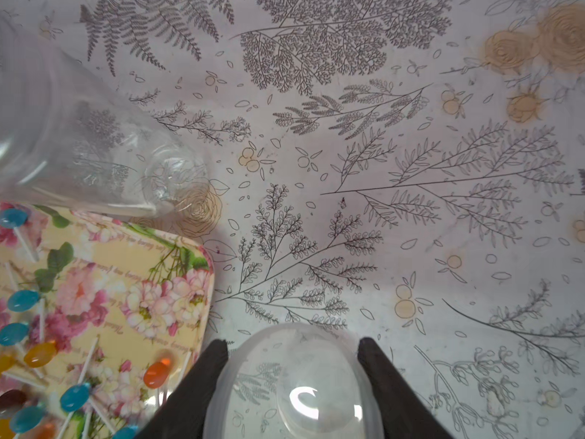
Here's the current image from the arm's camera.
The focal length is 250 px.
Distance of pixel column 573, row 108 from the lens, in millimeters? 162 millimeters.
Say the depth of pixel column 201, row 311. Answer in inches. 6.7 inches.
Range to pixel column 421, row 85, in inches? 6.8 inches.
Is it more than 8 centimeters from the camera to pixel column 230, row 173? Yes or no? Yes.
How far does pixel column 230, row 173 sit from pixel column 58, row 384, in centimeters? 18.6 centimeters.
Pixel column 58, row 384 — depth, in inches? 6.9 inches.
